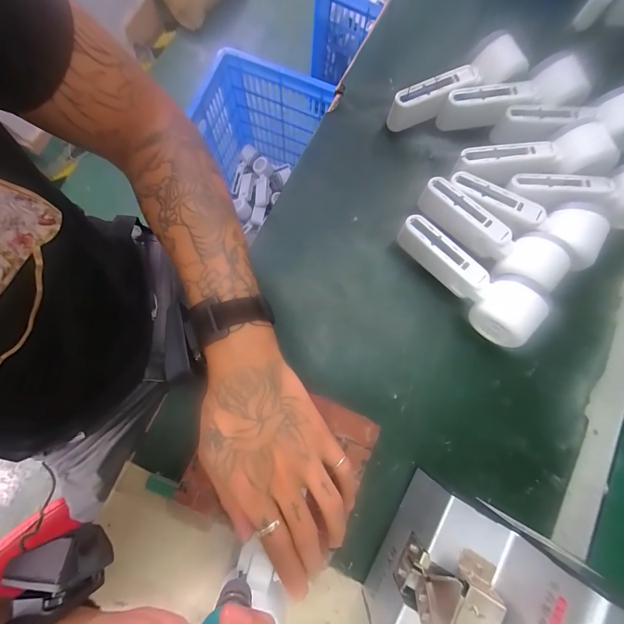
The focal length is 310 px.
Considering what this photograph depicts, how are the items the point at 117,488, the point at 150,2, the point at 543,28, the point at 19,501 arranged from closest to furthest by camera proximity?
the point at 117,488 → the point at 543,28 → the point at 19,501 → the point at 150,2

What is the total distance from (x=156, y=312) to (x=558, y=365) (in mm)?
509

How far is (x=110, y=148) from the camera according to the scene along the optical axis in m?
0.264

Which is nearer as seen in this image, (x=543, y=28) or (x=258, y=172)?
(x=543, y=28)

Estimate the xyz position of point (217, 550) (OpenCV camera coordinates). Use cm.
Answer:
(-8.9, 22.3, 29.4)

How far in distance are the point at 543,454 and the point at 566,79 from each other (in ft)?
1.304

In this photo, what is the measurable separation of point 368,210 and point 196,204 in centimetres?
19.3

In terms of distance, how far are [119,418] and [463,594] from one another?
439 millimetres

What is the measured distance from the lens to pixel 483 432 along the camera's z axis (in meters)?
0.331

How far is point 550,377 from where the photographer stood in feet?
1.091

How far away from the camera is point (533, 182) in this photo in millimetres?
334

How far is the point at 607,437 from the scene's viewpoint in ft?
1.086

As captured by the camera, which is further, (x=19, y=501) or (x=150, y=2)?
(x=150, y=2)

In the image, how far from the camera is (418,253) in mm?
343

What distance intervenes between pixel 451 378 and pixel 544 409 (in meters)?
0.097

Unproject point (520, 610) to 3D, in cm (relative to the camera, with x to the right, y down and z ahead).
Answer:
(14.6, 20.9, 21.9)

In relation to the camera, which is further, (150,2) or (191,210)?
(150,2)

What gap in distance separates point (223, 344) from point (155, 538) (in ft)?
0.699

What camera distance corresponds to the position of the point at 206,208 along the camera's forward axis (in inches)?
10.64

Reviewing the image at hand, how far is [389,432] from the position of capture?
0.324 m

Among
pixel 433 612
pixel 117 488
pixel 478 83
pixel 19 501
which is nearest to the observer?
pixel 433 612

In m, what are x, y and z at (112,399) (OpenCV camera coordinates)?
(-0.271, 0.119, 0.427)

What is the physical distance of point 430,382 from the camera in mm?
335
